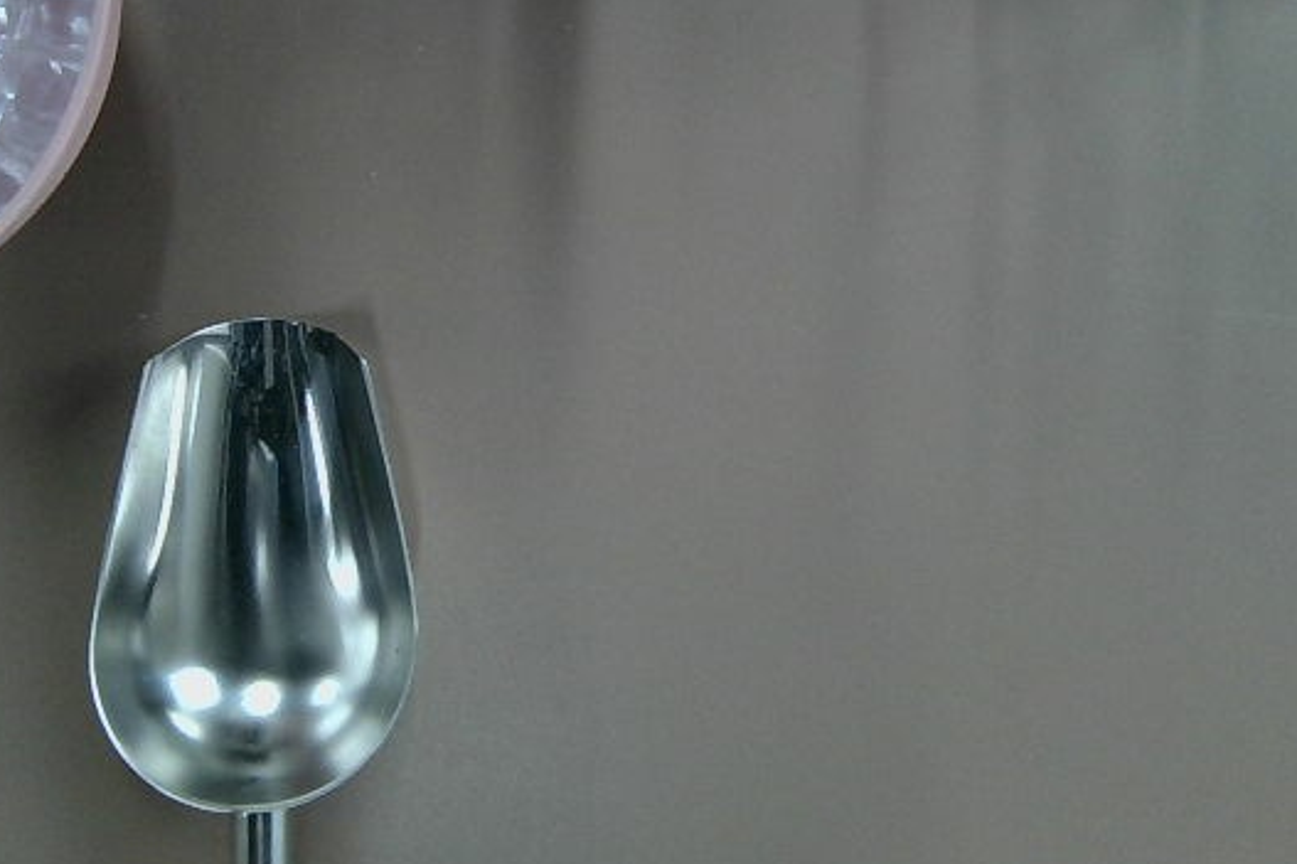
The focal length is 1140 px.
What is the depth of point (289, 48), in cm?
37.8
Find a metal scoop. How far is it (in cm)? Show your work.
Position in the image: (252, 621)
Endpoints: (227, 810), (301, 326)
Size in pixels = sqrt((301 - 227)^2 + (810 - 326)^2) = 490 px
True size ≈ 14.6 cm
Distance = focal length * true size / size in pixels = 1140 * 14.6 / 490 = 34.0 cm
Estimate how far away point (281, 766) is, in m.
0.341
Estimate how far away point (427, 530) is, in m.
0.389
